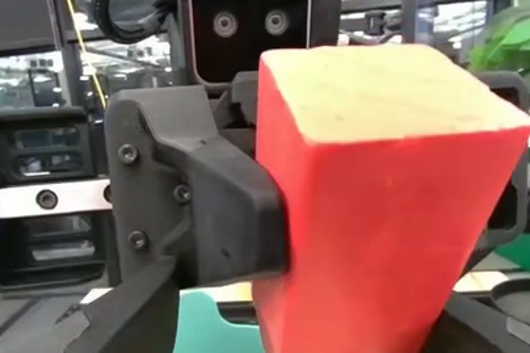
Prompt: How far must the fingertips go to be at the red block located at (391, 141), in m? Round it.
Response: Close to 0.06 m.

